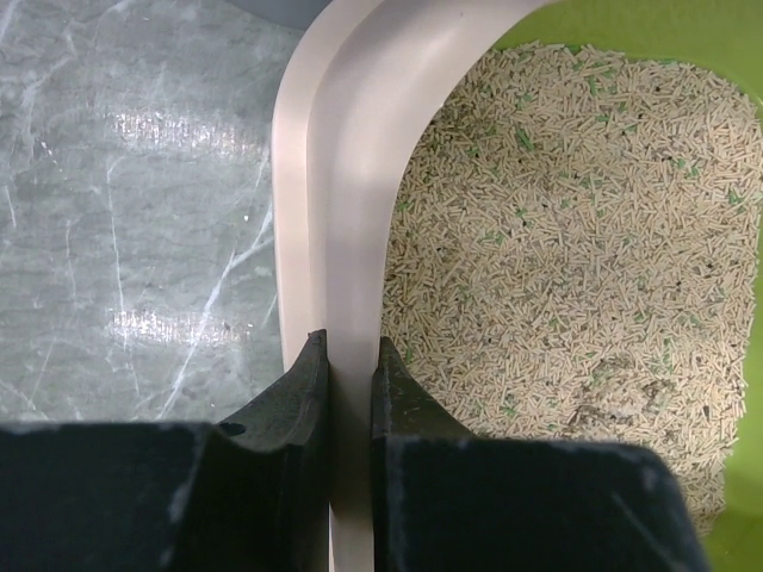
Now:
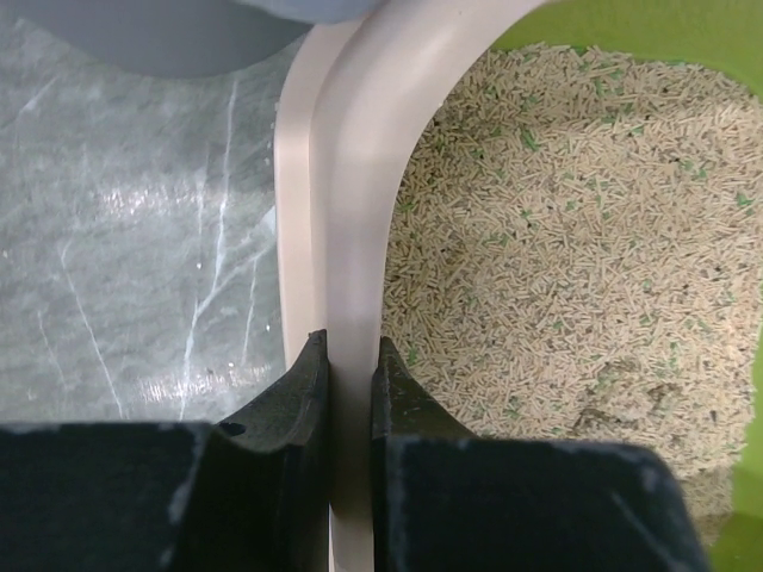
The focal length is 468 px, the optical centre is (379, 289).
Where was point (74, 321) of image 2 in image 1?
[103, 239]
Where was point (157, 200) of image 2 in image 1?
[223, 141]
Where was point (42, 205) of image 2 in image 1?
[102, 112]
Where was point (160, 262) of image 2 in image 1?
[208, 204]
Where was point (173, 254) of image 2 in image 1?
[223, 199]
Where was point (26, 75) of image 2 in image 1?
out of view
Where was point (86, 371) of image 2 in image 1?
[101, 293]
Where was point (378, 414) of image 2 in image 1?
on the gripper
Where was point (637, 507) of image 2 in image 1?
on the gripper
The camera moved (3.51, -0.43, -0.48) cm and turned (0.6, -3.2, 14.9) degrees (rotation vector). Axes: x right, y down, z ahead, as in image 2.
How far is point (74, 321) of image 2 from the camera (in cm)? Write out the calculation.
In image 1: (103, 239)
Lens distortion: small
With the camera's turn undone = (103, 239) rotated by (-0.6, 3.2, -14.9) degrees = (134, 312)
Disparity in x = 134 - 74 = 60 px
Pixels from centre = 134 - 379 = -245 px
Depth = (focal length × move right - pixels from centre × move ahead) / disparity = (468 × 3.51 - (-245) × (-0.48)) / 60 = (1642.68 - 117.6) / 60 = 1525.08 / 60 = 25.4 cm
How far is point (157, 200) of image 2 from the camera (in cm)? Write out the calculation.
In image 1: (223, 141)
Lens distortion: small
With the camera's turn undone = (223, 141) rotated by (-0.6, 3.2, -14.9) degrees = (220, 190)
Disparity in x = 220 - 157 = 63 px
Pixels from centre = 220 - 379 = -159 px
Depth = (focal length × move right - pixels from centre × move ahead) / disparity = (468 × 3.51 - (-159) × (-0.48)) / 63 = (1642.68 - 76.32) / 63 = 1566.36 / 63 = 24.9 cm
